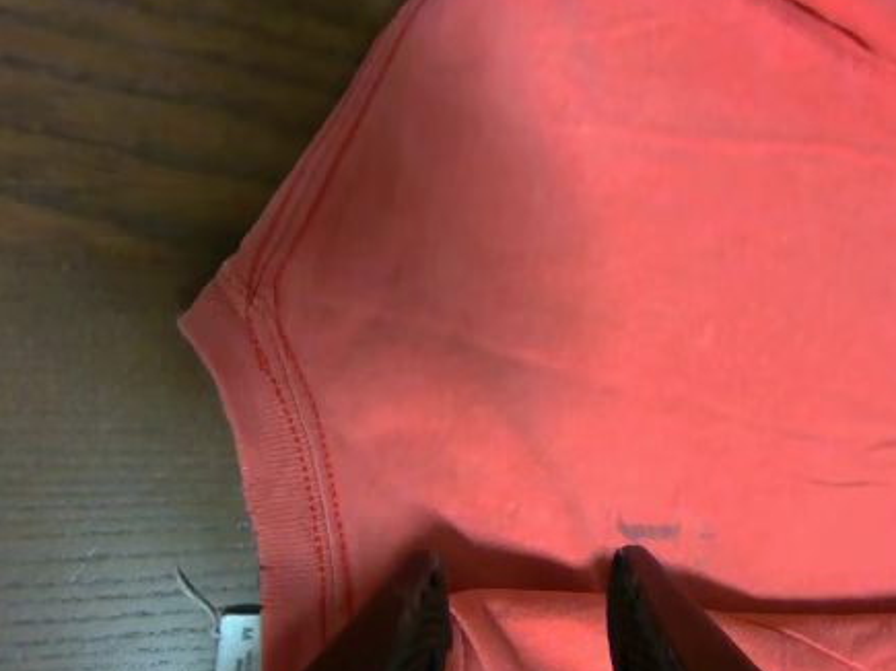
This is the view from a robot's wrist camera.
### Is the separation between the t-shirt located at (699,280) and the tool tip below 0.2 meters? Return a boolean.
true

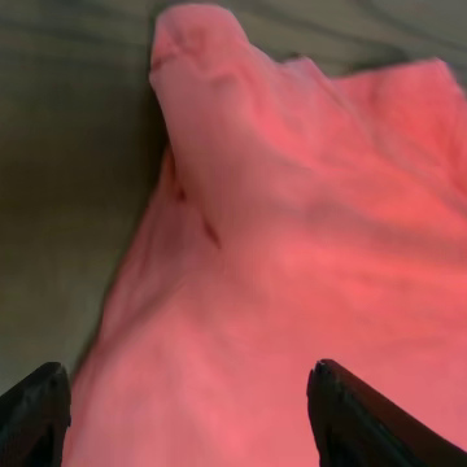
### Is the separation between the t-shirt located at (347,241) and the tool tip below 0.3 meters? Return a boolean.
true

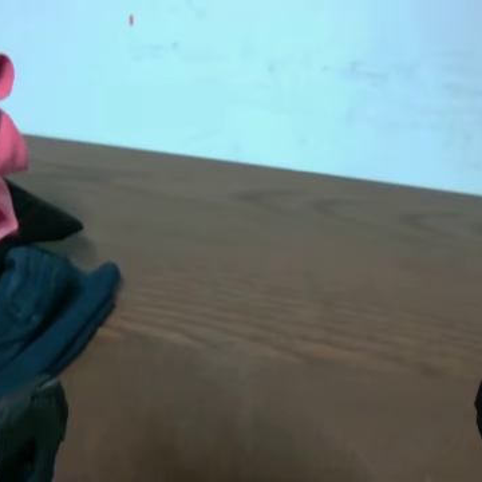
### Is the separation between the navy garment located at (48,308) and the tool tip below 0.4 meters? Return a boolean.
true

